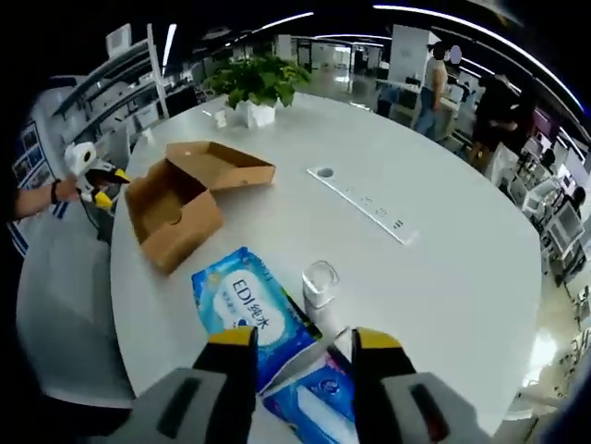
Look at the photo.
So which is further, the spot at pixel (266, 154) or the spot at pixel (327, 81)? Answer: the spot at pixel (327, 81)
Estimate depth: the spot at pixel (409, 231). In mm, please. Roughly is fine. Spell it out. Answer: three hundred forty-three millimetres
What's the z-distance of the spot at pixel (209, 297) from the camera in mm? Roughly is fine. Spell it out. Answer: two hundred thirty-five millimetres
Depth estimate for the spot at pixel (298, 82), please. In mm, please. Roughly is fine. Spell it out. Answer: five hundred thirty-five millimetres
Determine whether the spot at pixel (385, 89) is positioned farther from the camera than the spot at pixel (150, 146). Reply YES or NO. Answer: YES
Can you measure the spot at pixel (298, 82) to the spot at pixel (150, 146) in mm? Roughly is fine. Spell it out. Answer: eight hundred seventy-one millimetres
